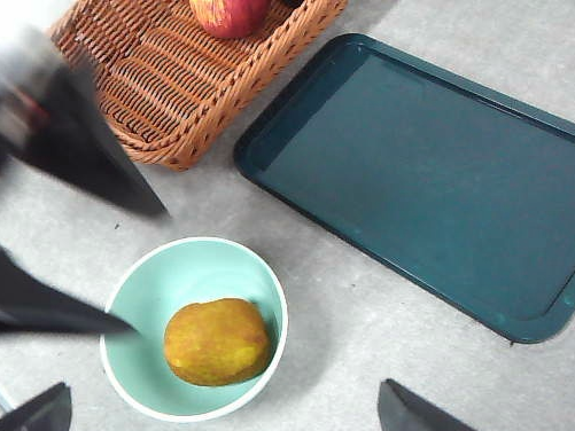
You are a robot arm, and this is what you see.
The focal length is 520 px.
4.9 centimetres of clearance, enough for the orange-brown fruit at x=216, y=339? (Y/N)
N

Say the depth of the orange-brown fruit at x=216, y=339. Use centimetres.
32.0 centimetres

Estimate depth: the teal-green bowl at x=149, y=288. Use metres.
0.361 metres

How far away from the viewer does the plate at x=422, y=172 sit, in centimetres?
38.4 centimetres

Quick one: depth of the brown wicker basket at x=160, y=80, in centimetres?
47.4 centimetres

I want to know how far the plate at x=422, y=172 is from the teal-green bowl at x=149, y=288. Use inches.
8.6 inches

